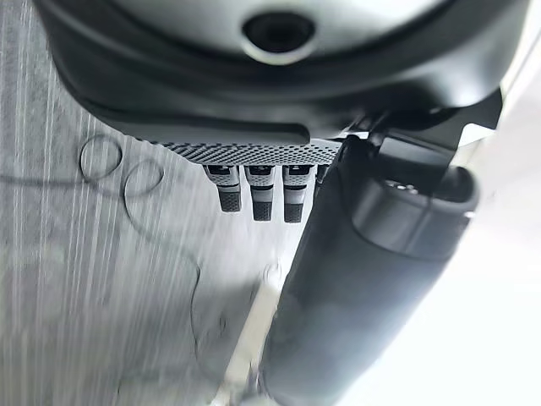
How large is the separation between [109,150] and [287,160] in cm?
62.6

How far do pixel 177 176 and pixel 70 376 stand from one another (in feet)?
2.413

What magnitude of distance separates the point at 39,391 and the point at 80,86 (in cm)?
112.2

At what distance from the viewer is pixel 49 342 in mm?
695

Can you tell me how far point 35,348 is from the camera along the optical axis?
66.9cm

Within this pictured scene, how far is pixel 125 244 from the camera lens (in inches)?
28.93

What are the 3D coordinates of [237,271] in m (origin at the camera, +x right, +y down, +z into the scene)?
(-0.237, 0.302, 1.331)

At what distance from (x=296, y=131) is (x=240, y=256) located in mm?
1261

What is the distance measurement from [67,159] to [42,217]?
139 mm

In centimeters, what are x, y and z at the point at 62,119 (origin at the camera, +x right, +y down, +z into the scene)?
(-42.2, -17.9, 49.1)

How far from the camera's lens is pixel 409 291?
0.179ft

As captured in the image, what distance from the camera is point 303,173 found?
5.26 inches

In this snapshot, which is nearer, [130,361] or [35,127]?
[35,127]

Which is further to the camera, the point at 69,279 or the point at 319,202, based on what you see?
the point at 69,279

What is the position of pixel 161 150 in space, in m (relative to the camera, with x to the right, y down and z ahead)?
(-0.322, -0.166, 0.679)

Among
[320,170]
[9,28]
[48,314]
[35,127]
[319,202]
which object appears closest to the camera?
[319,202]

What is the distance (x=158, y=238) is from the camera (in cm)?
81.7

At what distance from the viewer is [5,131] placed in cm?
43.4

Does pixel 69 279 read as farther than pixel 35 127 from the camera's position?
Yes

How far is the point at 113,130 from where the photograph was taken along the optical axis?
0.571 meters

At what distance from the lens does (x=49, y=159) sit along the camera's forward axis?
50.4cm

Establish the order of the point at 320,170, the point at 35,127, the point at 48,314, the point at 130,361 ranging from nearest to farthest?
the point at 320,170
the point at 35,127
the point at 48,314
the point at 130,361

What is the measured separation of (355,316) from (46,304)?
867 mm
